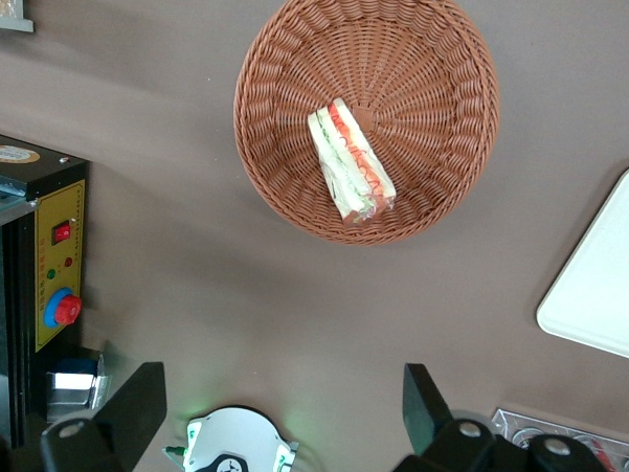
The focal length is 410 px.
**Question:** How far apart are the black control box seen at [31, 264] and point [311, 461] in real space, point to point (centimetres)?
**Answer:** 57 cm

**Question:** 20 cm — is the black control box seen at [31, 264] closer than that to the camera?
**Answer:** no

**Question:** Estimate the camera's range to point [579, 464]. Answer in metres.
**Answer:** 0.09 m

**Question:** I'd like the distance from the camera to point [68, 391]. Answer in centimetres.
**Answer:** 63 cm

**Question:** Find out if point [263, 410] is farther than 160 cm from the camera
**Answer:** no

